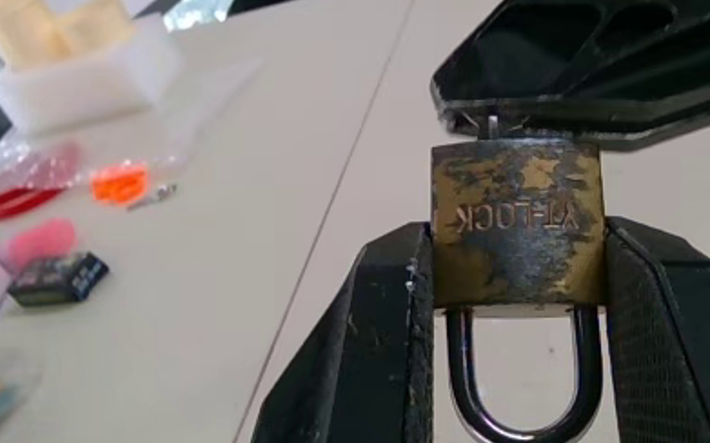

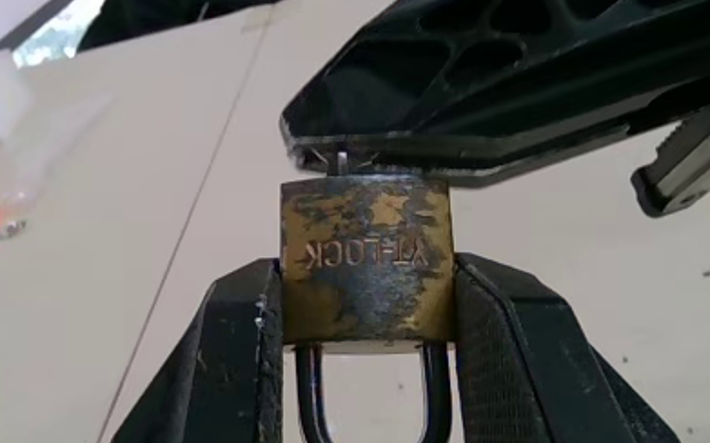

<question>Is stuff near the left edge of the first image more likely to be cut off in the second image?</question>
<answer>yes</answer>
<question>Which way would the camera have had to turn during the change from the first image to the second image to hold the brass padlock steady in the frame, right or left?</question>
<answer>left</answer>
